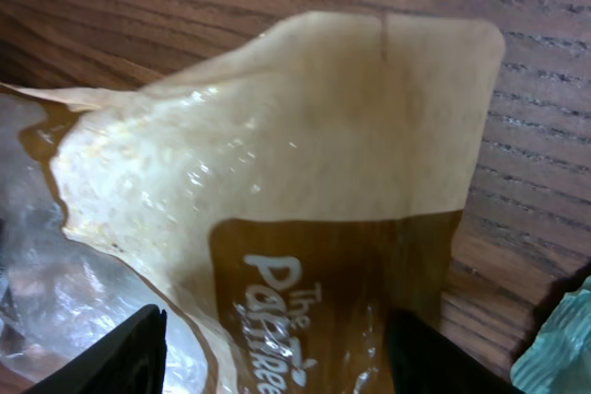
<question>What depth does the camera see the teal packet at, in inches? Answer in JSON.</question>
<answer>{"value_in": 3.4}</answer>
<question>How far is the teal packet displaced sideways from the gripper fingers, in inches? Answer in JSON. Positive means right.</question>
<answer>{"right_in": 2.9}</answer>
